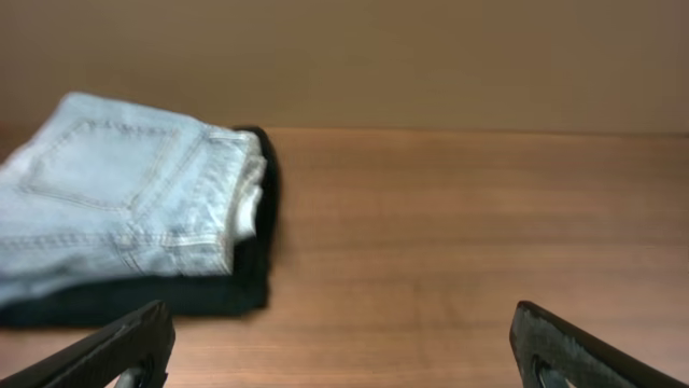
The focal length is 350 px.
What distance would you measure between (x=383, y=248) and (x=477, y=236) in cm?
11.6

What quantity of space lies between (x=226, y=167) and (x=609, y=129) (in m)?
0.63

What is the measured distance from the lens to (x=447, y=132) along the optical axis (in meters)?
0.57

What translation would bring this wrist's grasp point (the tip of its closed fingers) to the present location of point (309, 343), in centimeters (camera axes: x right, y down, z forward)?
(-3.1, 10.1, 22.1)

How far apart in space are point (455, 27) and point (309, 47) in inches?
7.56

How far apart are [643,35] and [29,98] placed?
0.86m

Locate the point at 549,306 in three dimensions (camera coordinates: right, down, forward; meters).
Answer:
(0.210, 0.114, 0.355)

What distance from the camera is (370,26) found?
44.3 centimetres

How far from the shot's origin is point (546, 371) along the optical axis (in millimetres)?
82

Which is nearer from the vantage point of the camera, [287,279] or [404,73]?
[287,279]

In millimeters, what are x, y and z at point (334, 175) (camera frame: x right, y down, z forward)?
(-14, -27, 480)

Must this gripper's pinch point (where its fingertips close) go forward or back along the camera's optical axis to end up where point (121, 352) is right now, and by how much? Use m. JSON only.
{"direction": "back", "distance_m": 0.022}

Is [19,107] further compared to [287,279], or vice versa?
[19,107]

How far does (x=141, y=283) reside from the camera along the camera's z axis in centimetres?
31.0

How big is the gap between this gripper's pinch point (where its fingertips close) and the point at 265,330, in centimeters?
25.5

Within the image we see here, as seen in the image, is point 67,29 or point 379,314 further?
point 67,29

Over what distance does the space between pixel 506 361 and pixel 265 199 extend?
0.958 feet

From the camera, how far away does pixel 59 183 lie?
0.34m

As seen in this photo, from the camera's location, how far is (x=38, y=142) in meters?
0.39

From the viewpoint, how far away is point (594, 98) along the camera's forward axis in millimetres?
544

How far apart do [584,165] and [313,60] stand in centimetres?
43.3

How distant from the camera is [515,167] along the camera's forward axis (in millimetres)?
515

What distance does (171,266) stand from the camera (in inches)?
11.92

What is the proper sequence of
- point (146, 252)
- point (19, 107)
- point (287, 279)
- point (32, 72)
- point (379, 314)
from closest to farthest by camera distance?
point (146, 252) → point (379, 314) → point (287, 279) → point (32, 72) → point (19, 107)

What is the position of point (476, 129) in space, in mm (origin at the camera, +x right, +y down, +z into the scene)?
(217, -107, 575)

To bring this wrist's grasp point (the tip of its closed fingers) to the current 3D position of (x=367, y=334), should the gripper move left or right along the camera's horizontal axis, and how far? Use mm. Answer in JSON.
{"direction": "right", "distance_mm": 22}

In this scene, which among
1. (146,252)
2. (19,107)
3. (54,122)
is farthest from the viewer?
(19,107)
